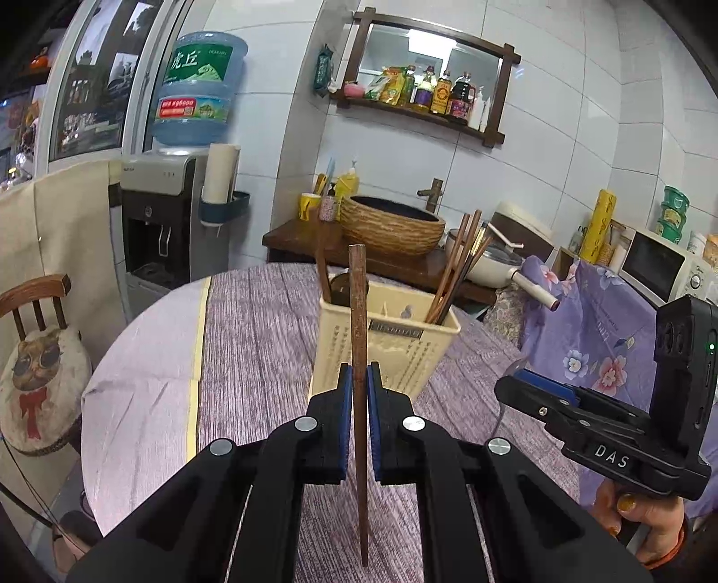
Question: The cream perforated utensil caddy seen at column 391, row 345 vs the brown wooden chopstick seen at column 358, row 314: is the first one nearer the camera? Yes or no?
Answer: No

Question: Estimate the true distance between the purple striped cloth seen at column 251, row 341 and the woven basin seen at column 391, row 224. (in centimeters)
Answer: Roughly 56.5 cm in a straight line.

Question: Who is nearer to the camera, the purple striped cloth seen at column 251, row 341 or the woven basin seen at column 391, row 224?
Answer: The closer one is the purple striped cloth.

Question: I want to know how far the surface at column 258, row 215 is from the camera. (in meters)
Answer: I'd estimate 0.881 m.

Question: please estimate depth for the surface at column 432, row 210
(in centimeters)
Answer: About 109.7 cm.

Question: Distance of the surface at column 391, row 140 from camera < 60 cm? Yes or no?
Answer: No

